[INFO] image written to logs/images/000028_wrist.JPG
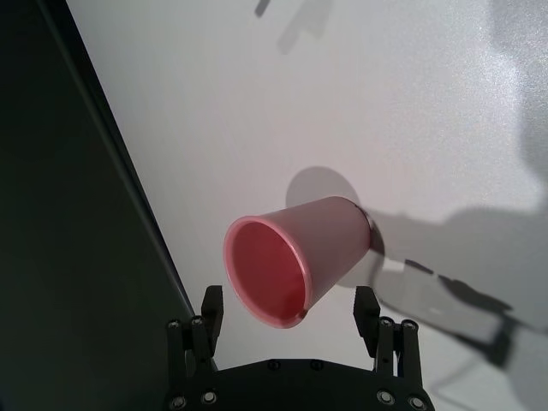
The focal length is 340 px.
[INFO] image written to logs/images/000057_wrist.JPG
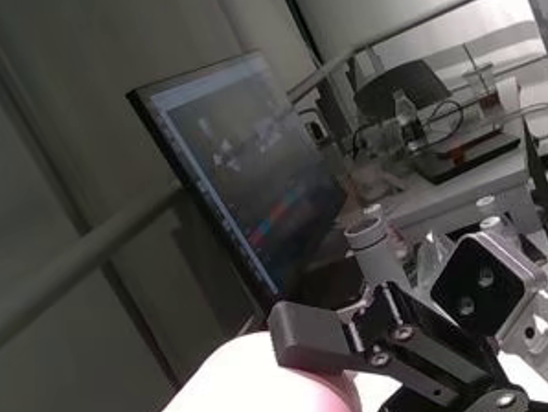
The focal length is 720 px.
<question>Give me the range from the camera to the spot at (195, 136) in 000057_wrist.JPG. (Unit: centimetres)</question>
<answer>107.9 cm.</answer>
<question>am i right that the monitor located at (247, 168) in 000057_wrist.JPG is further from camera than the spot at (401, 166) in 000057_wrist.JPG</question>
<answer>No.</answer>
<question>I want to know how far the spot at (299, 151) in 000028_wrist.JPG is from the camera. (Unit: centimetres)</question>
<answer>25.7 cm.</answer>
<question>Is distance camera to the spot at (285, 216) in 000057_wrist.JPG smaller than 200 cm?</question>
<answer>Yes.</answer>
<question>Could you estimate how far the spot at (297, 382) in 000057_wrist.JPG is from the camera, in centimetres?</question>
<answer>18.3 cm.</answer>
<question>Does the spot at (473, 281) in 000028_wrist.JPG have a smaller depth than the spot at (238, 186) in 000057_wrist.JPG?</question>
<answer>Yes.</answer>
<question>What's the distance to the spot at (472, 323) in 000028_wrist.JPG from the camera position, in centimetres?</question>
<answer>19.8 cm.</answer>
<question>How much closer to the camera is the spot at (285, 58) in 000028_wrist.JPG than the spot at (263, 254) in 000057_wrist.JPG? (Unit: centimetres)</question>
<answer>83.7 cm.</answer>
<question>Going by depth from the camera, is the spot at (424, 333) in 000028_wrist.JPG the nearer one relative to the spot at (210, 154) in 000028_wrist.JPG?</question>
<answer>Yes.</answer>
